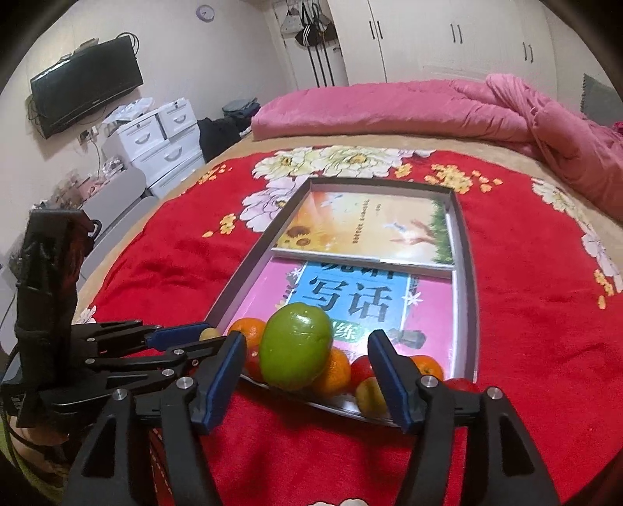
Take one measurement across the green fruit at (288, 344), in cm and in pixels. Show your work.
True span ≈ 3.9 cm
Opposite edges: (262, 336), (327, 357)
Span in pixels = √((327 - 262)² + (357 - 336)²) = 68 px
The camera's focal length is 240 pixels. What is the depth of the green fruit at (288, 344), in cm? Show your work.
Distance = focal length · true span / span in pixels = 240 · 3.9 / 68 = 13.8 cm
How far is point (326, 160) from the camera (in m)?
0.44
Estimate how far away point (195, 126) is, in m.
1.22
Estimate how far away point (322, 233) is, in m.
0.28
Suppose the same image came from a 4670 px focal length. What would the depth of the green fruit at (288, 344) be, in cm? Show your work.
Distance = focal length · true span / span in pixels = 4670 · 3.9 / 68 = 267.8 cm
